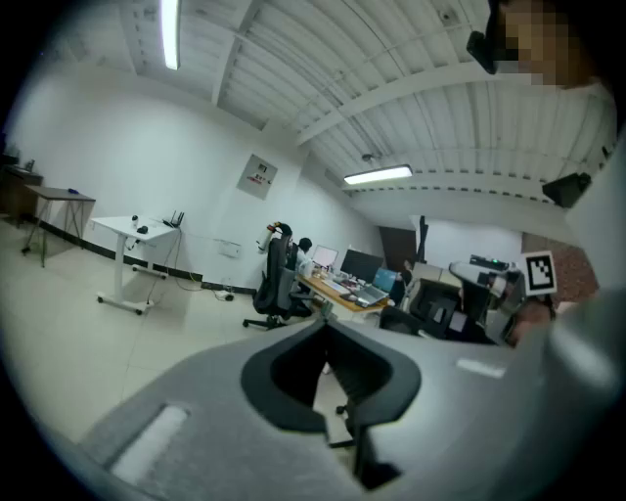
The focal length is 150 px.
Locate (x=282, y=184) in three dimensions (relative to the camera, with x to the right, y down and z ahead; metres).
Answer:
(-0.557, -1.009, 2.148)

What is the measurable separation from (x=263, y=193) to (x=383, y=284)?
1977 millimetres

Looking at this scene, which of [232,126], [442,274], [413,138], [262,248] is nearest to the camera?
[262,248]

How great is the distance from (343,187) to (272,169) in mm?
1733

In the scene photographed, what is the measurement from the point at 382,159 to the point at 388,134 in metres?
0.525

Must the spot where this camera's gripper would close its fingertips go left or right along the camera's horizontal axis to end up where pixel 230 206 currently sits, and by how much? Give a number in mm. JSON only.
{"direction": "left", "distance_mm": 1191}

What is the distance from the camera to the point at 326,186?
2920mm

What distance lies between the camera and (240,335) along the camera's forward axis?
1.235 meters

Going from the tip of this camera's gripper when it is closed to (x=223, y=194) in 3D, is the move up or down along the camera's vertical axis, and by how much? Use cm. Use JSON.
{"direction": "up", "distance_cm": 84.0}

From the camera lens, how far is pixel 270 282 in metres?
1.243

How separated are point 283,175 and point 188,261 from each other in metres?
1.913

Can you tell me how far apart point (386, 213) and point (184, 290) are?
3.932m

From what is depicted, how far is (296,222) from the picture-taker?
2673mm

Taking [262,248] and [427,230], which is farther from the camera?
[427,230]

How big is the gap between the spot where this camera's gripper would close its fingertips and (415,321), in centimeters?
47.0

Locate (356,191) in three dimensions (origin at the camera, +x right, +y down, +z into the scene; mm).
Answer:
(946, -1419, 3407)

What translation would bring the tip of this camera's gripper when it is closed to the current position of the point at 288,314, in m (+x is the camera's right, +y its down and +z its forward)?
(-0.264, 0.511, 1.077)

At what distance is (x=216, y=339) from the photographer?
104.2 centimetres

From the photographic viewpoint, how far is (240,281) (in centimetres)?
207.2

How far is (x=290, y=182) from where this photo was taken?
221.6 cm

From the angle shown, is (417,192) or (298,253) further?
(417,192)

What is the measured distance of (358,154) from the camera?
6.901 feet

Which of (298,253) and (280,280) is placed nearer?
(280,280)

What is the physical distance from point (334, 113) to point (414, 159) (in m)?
1.264

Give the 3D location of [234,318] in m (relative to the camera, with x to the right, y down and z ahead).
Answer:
(-0.952, 0.792, 1.450)

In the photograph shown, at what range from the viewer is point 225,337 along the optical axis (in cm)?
111.6

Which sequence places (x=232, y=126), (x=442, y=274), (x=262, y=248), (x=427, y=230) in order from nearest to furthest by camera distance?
1. (x=262, y=248)
2. (x=232, y=126)
3. (x=442, y=274)
4. (x=427, y=230)
